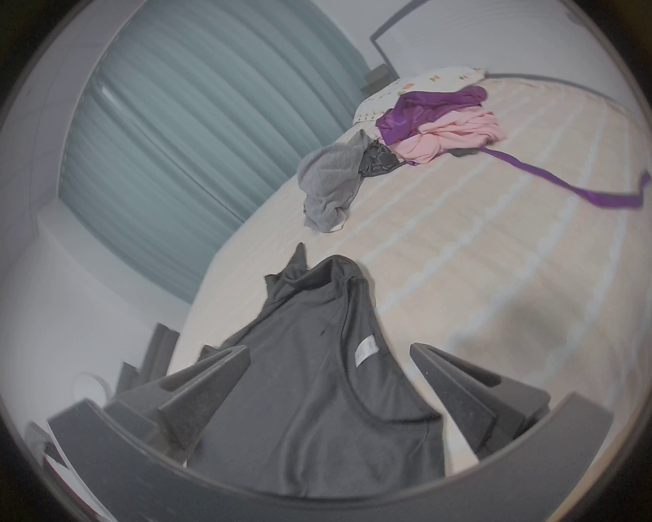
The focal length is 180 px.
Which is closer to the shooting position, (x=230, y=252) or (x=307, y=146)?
(x=230, y=252)

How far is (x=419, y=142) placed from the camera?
0.283m

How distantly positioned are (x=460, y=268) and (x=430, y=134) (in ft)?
0.930

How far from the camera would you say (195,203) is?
1356 mm

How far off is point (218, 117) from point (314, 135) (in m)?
0.783

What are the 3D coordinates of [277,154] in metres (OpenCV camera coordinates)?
(-0.389, -0.868, 1.268)

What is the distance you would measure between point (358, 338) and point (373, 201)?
0.843ft

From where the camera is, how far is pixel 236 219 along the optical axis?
5.067ft

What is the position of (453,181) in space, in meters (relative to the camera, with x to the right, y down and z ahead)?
(0.202, -0.125, 0.226)

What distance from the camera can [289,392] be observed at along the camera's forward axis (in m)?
0.201

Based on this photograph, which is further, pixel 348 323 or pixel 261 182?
pixel 261 182

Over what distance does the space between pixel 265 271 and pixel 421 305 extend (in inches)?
15.42

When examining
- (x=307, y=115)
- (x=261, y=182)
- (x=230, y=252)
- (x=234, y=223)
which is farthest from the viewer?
(x=234, y=223)

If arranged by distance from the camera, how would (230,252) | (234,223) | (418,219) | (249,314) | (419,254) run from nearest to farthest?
1. (419,254)
2. (418,219)
3. (249,314)
4. (230,252)
5. (234,223)

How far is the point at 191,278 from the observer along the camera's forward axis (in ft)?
6.056

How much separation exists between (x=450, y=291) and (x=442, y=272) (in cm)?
2.4

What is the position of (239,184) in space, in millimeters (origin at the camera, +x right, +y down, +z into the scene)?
(-745, -666, 1354)

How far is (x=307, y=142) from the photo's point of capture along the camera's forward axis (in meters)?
1.252

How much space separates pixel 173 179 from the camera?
117.4cm

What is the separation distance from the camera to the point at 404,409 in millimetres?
119

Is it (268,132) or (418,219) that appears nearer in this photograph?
(418,219)

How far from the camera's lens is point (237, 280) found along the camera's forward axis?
1.893 ft

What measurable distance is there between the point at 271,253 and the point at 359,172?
13.02 inches
